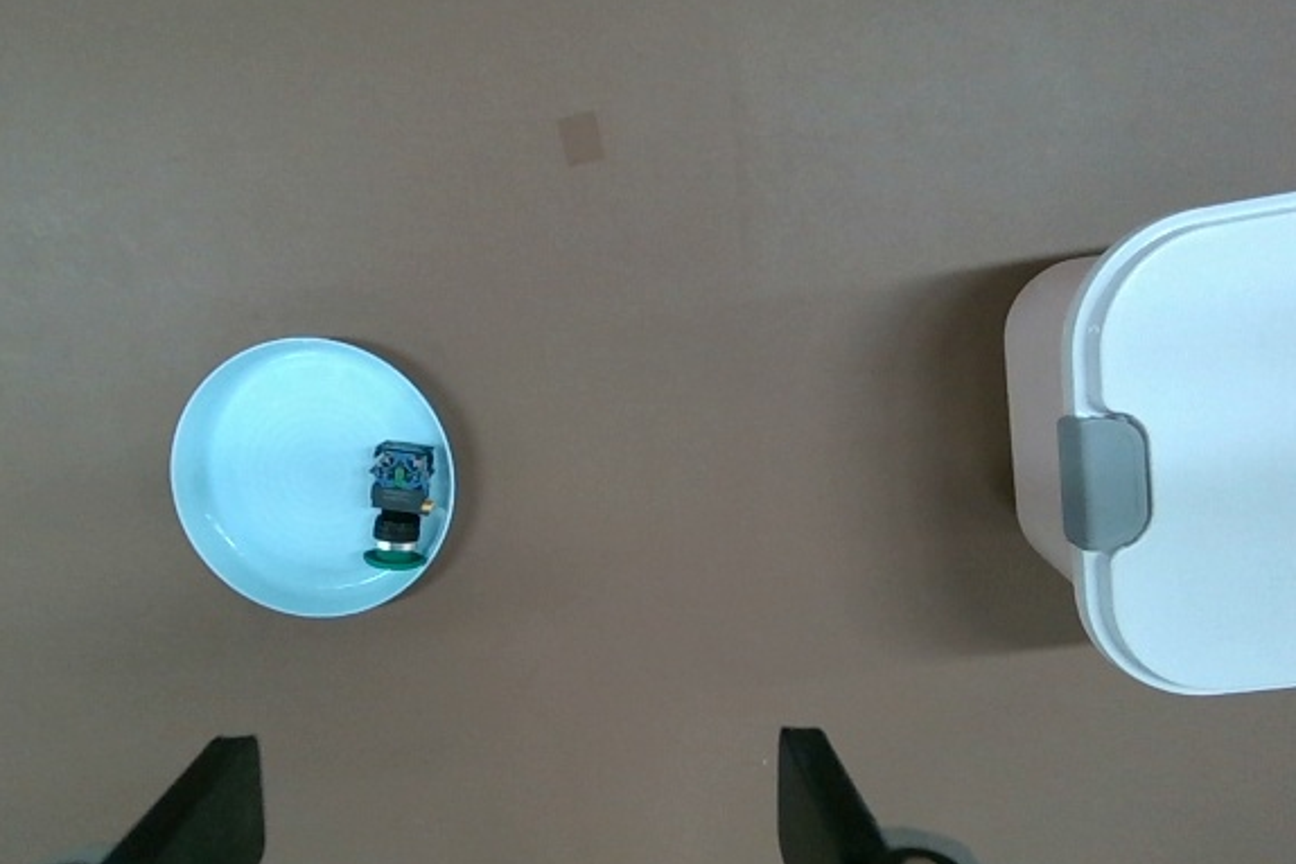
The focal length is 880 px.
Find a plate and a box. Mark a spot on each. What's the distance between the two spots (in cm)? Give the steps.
Plate: pixel (247, 463), depth: about 57.6 cm
Box: pixel (1206, 432), depth: about 39.8 cm
Offset across the image: about 50.8 cm
Depth offset = 57.6 - 39.8 = 17.8 cm
Straight-line distance = sqrt(offset across the image^2 + depth offset^2) = sqrt(50.8^2 + 17.8^2) = 53.8 cm
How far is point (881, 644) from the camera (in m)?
0.582
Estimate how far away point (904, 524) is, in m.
0.569
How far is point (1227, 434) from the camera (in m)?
0.398
